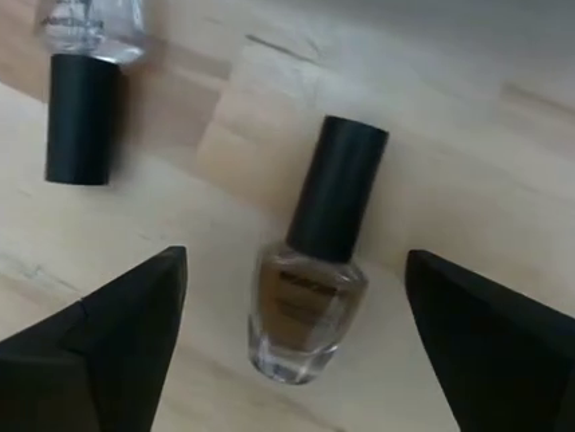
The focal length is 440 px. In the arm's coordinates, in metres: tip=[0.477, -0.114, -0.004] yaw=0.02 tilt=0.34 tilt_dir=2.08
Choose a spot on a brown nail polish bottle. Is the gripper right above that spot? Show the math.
Brown nail polish bottle: pixel (307, 279)
Going straight down, the gripper lands at: (299, 267)
Gap right in the picture ≈ 0.003 m
Gap up in the picture ≈ -0.001 m
Picture right, in the arm's axes = (cos(yaw), sin(yaw)) = (cos(0.02), sin(0.02)) = (1.000, 0.020)
Picture up, in the arm's axes = (-sin(yaw), cos(yaw)) = (-0.020, 1.000)
Move = gap right * picture right + gap up * picture up = 0.003 * (1.000, 0.020) + (-0.001) * (-0.020, 1.000) = (0.003, -0.001) m
Target = tip + move = (0.477, -0.114) + (0.003, -0.001) = (0.480, -0.115) m
Length of the move = sqrt(0.003^2 + (-0.001)^2) = 0.003 m
Lined up (within 0.02 m)? 0.003 < 0.02, so yes
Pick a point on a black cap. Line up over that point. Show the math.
Black cap: pixel (350, 149)
Going straight down, the gripper lands at: (299, 267)
Gap right in the picture ≈ 0.012 m
Gap up in the picture ≈ 0.029 m
Picture right, in the arm's axes = (cos(yaw), sin(yaw)) = (cos(0.02), sin(0.02)) = (1.000, 0.020)
Picture up, in the arm's axes = (-sin(yaw), cos(yaw)) = (-0.020, 1.000)
Move = gap right * picture right + gap up * picture up = 0.012 * (1.000, 0.020) + 0.029 * (-0.020, 1.000) = (0.011, 0.029) m
Target = tip + move = (0.477, -0.114) + (0.011, 0.029) = (0.488, -0.085) m
Length of the move = sqrt(0.011^2 + 0.029^2) = 0.031 m
Lined up before moving (within 0.02 m)? 0.031 >= 0.02, so no
